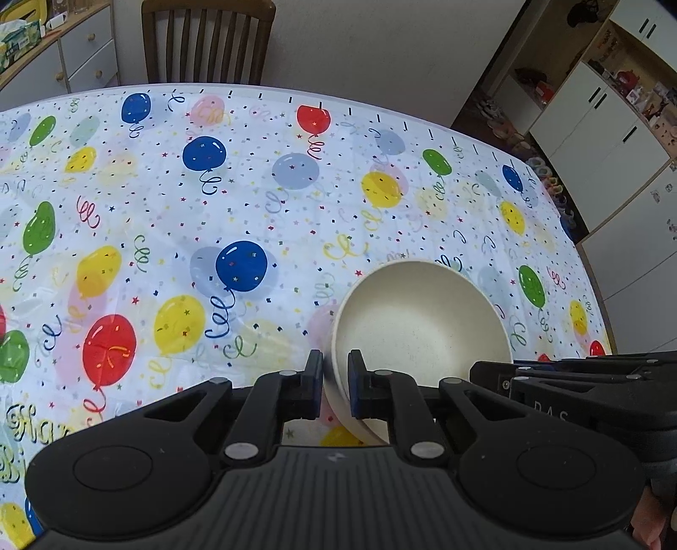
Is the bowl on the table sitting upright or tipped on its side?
The bowl is tipped on its side.
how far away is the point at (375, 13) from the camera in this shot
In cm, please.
68.5
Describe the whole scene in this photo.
A black gripper reaches over a table covered with a white cloth printed with colorful balloons, streamers and confetti, and a cream bowl is tipped on its side by its jaws. A wooden chair stands at the far side of the table. White cabinets and drawers are visible in the background, with shoes on the floor to the right.
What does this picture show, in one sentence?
It shows a black gripper at a cream bowl tipped on its side on a table with a balloon-patterned tablecloth.
